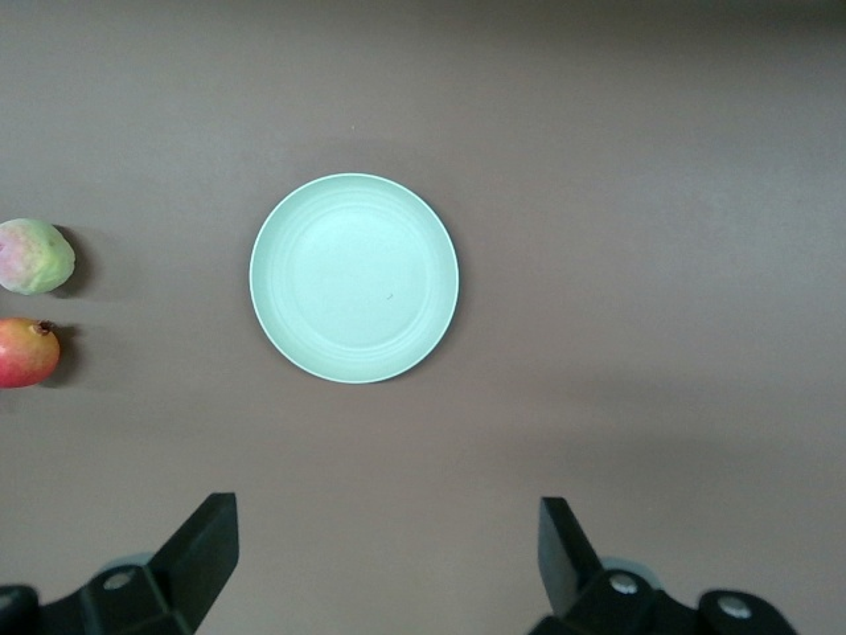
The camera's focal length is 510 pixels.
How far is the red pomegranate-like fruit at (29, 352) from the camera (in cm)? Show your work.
True span ≈ 7.3 cm
Edges: (29, 319), (29, 385)
Span in the image = 385 - 319 = 66 px
Distance = focal length * true span / span in the image = 510 * 7.3 / 66 = 56.4 cm
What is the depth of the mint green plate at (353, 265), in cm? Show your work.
True span ≈ 23.2 cm
Edges: (354, 173), (354, 382)
Span in the image = 382 - 173 = 209 px
Distance = focal length * true span / span in the image = 510 * 23.2 / 209 = 56.6 cm
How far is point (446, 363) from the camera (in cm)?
59.0
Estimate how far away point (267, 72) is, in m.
0.554
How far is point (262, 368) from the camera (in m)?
0.596
